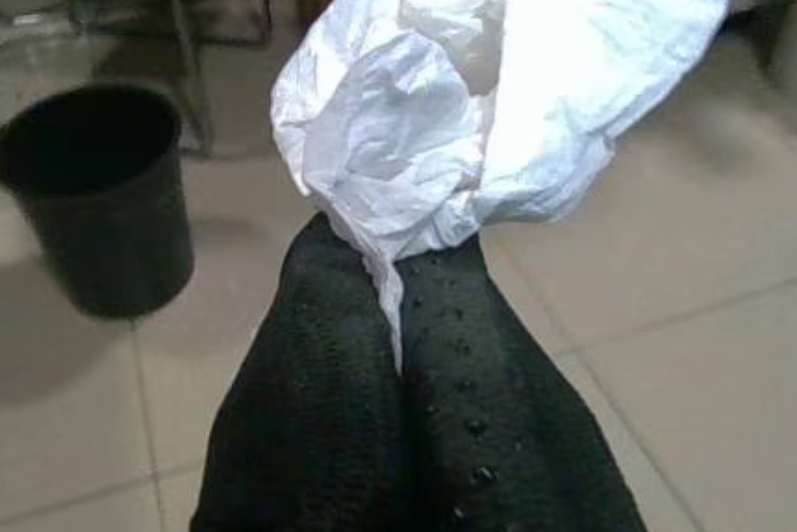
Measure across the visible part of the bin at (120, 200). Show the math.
Physical size ≈ 20.1 cm
Endpoints: (22, 210), (184, 194)
Apparent size = √((184 - 22)² + (210 - 194)²) = 163 px
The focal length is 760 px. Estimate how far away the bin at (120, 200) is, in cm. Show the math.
Distance = focal length × physical size / apparent size = 760 × 20.1 / 163 = 93.7 cm
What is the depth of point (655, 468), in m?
0.857
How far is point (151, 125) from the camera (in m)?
1.057
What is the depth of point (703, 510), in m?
0.824
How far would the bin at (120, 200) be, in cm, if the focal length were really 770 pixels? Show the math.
Distance = focal length × physical size / apparent size = 770 × 20.1 / 163 = 95.0 cm
